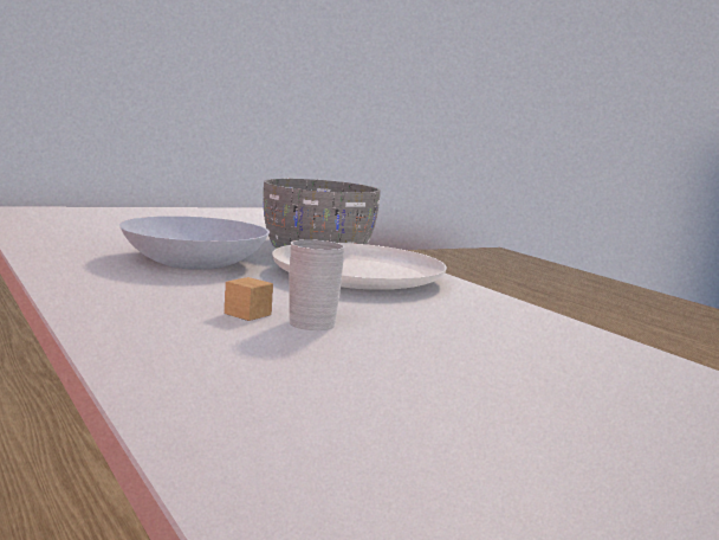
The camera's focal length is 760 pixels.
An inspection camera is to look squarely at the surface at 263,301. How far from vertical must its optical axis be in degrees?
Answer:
90 degrees
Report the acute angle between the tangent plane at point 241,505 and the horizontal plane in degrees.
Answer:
0 degrees
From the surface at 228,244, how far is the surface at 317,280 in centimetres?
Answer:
22 cm
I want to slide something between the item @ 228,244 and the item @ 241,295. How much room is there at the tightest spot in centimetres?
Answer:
13 cm
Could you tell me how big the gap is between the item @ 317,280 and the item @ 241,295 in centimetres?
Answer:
2 cm
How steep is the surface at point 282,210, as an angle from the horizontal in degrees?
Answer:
85 degrees
